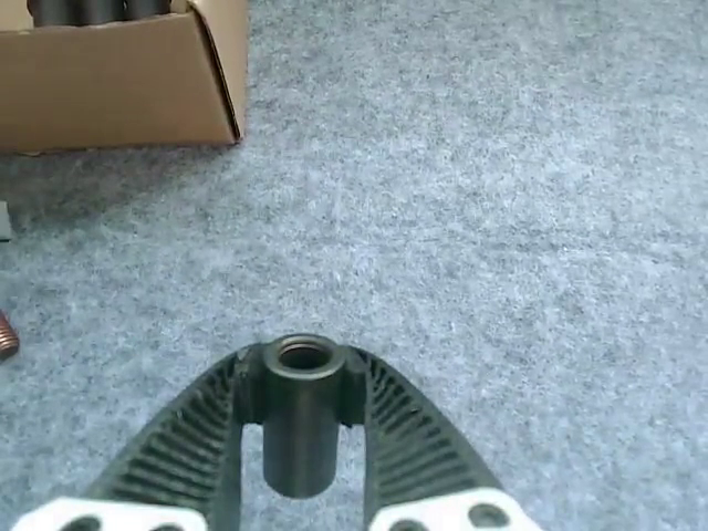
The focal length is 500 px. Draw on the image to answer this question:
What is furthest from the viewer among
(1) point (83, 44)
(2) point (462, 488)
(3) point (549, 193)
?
(3) point (549, 193)

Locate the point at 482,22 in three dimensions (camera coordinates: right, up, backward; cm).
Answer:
(6.1, 10.6, -22.7)

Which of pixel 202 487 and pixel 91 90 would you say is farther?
pixel 91 90

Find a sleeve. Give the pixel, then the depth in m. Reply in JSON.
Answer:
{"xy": [300, 430], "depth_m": 0.109}

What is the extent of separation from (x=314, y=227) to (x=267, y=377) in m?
0.087

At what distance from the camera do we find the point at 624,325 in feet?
0.572

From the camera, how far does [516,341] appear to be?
171 mm

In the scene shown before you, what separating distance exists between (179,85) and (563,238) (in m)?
0.146

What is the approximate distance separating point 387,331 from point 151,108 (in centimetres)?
11.3

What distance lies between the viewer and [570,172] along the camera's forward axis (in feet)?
0.650

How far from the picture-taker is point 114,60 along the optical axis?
0.154 m

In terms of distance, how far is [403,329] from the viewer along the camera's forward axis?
0.172 meters

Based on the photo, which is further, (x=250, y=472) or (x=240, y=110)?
(x=240, y=110)

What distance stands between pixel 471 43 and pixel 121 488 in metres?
0.214

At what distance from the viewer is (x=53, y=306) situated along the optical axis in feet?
0.566

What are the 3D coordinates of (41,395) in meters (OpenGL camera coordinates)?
(-0.098, -0.044, -0.161)

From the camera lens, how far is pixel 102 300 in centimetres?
17.4

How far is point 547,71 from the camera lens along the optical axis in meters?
0.217
